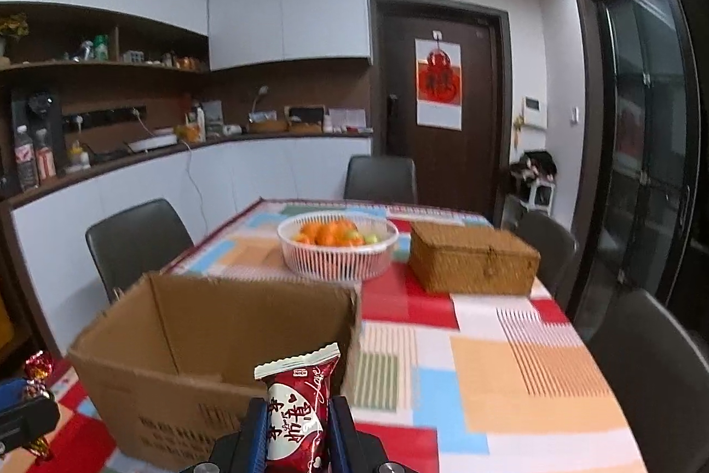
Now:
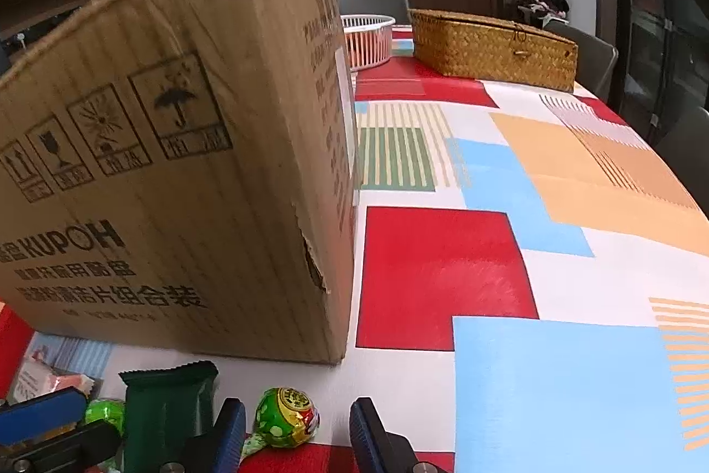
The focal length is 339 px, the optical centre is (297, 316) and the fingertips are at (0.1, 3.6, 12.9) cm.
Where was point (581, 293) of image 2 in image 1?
out of view
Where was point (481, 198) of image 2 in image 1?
[423, 418]
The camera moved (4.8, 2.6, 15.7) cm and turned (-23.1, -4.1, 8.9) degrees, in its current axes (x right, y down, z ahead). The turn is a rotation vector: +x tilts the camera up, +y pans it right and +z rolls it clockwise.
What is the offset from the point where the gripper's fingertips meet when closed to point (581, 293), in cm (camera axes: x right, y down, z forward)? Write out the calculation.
Same point in image 1: out of view, so can't triangulate
Estimated depth ≈ 14.2 cm
Right of the camera ≈ 16.2 cm
Down from the camera ≈ -1.3 cm
From the fingertips = (right, down, depth) - fingertips = (16.2, -1.3, 14.2) - (0.1, 3.6, 12.9) = (16.1, -4.9, 1.3) cm
Is that point where the fingertips would close? no
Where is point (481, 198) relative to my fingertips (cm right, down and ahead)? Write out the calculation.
Same point in image 1: (423, 418)
Lens distortion: too large to triangulate
Estimated depth ≈ 19.7 cm
Right of the camera ≈ 12.6 cm
Down from the camera ≈ -8.0 cm
From the fingertips = (right, down, depth) - fingertips = (12.6, -8.0, 19.7) - (0.1, 3.6, 12.9) = (12.5, -11.6, 6.8) cm
Is that point where the fingertips would close? no
